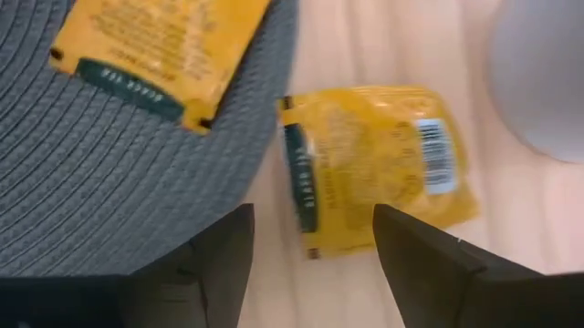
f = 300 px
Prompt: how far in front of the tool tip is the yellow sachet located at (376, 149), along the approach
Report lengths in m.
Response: 0.015 metres from the fingertips.

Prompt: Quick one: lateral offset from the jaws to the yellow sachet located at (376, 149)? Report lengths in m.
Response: Something like 0.023 metres right.

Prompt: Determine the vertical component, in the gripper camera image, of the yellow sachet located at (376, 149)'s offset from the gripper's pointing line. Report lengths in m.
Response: Jog 0.021 metres up.

